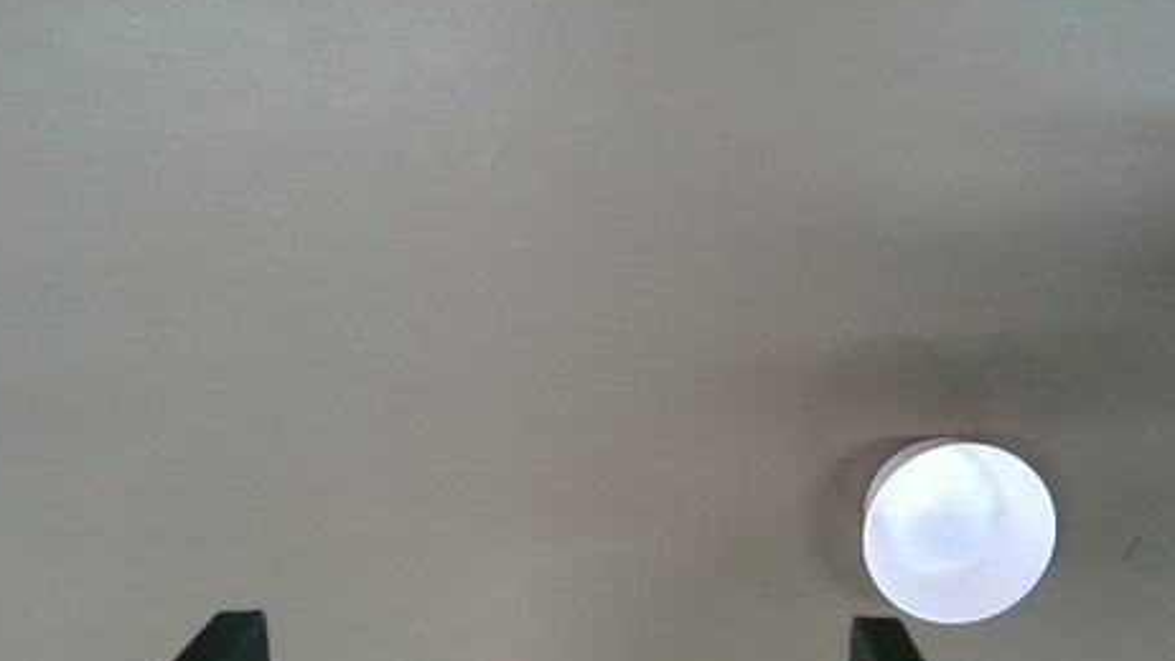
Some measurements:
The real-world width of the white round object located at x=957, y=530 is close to 0.116 metres.
